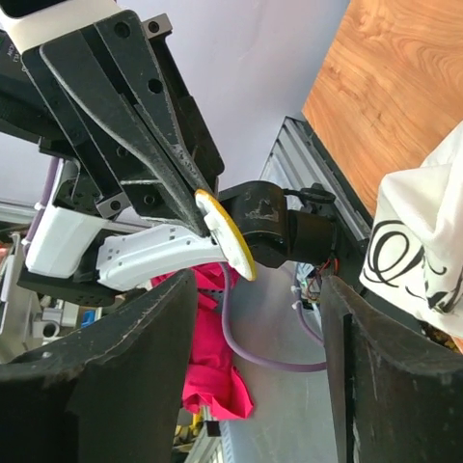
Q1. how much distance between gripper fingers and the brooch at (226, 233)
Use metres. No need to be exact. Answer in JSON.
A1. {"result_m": 0.04}

